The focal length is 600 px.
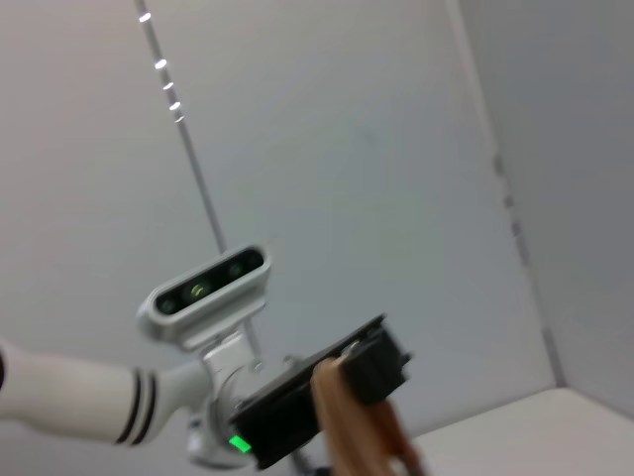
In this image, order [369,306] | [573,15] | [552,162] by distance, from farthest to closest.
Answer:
[369,306] → [552,162] → [573,15]

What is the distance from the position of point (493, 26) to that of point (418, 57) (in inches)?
4.10

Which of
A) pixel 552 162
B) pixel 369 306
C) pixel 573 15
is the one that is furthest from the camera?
pixel 369 306

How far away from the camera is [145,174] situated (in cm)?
76.8

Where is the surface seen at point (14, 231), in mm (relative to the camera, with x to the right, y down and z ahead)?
(-382, -10, 747)

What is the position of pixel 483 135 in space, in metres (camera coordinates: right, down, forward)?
(0.223, -0.145, 0.840)

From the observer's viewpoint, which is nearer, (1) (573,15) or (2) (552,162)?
(1) (573,15)

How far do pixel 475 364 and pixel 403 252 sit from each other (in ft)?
0.628

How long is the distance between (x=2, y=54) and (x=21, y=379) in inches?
20.16

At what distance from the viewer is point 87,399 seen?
40.7cm

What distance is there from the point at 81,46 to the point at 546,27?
55.2 cm

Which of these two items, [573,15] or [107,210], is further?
[107,210]

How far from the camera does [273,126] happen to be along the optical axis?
0.793 m

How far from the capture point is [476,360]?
0.855 m

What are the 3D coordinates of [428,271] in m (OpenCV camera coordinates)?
(0.146, 0.044, 0.837)

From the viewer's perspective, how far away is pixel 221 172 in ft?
2.575

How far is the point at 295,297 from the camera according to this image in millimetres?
810

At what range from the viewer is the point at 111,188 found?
763 millimetres

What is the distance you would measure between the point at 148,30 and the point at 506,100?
0.468 m

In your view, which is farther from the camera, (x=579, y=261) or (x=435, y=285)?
(x=435, y=285)

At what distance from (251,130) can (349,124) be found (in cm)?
13.2

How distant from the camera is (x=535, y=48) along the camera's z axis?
70.0 cm

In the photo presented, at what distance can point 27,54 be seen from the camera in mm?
739
